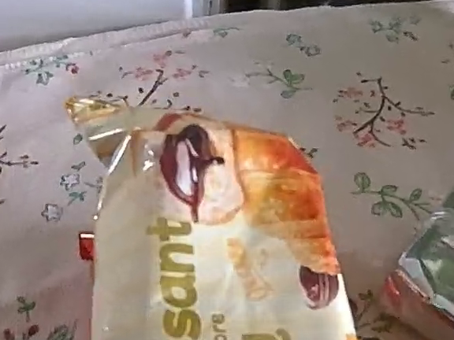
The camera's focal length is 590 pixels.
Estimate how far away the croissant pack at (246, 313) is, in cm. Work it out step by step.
Actual span ≈ 5.7 cm
Edge pixels: (91, 313), (351, 313)
Span in pixels = 351 − 91 = 260 px
Depth = focal length × actual span / span in pixels = 590 × 5.7 / 260 = 12.9 cm
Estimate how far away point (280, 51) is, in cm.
31.2
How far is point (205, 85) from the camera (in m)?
0.29
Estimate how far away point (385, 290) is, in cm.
21.2
